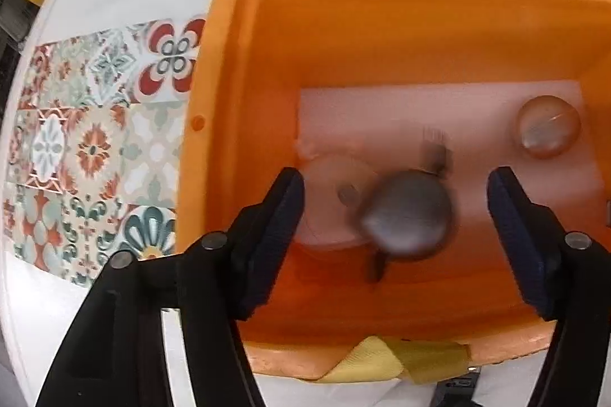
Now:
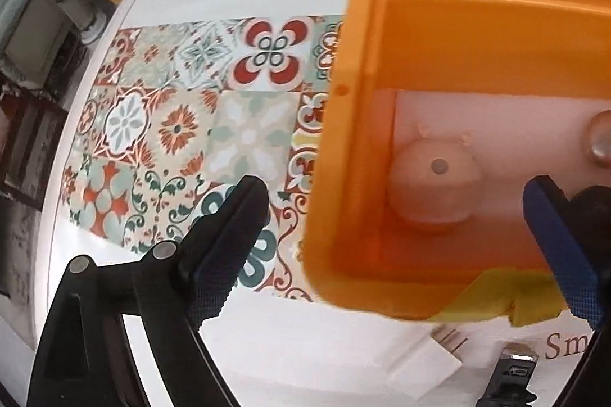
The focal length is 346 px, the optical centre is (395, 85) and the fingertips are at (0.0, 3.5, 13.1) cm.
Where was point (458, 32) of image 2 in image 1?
[351, 25]
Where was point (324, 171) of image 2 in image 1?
[181, 216]
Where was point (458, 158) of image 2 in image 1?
[363, 167]
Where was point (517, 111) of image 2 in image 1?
[435, 102]
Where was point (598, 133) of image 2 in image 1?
[530, 122]
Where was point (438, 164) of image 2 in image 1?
[340, 175]
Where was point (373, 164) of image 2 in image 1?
[268, 180]
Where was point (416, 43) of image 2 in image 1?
[306, 40]
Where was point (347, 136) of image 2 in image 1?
[200, 175]
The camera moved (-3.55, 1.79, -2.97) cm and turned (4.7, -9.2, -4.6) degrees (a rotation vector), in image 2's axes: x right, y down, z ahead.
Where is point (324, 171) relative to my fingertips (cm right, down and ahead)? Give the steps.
Match in image 1: (181, 216)
Lens distortion: too large to triangulate
Depth by eye ≈ 14.5 cm
Right of the camera ≈ -3.1 cm
Down from the camera ≈ 3.7 cm
From the fingertips = (right, down, depth) − fingertips = (-3.1, 3.7, 14.5) − (0.0, 3.5, 13.1) = (-3.1, 0.2, 1.4) cm
Is that point where the fingertips would close? maybe
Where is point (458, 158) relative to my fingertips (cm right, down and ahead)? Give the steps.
Match in image 1: (363, 167)
Lens distortion: small
Without the rotation = (363, 167) rotated by (-4.7, 9.2, 4.6) degrees = (411, 197)
Disparity in x = 411 − 458 = -47 px
Pixels from centre = 411 − 395 = 16 px
Depth = (focal length × move right − pixels from centre × move ahead) / disparity = (346 × (-3.55) − 16 × (-2.97)) / (-47) = (-1228.3 − (-47.52)) / (-47) = -1180.78 / (-47) = 25.1 cm
Right of the camera ≈ 4.7 cm
Down from the camera ≈ 5.4 cm
From the fingertips = (right, down, depth) − fingertips = (4.7, 5.4, 25.1) − (0.0, 3.5, 13.1) = (4.7, 1.9, 12.0) cm
Is that point where the fingertips would close? no
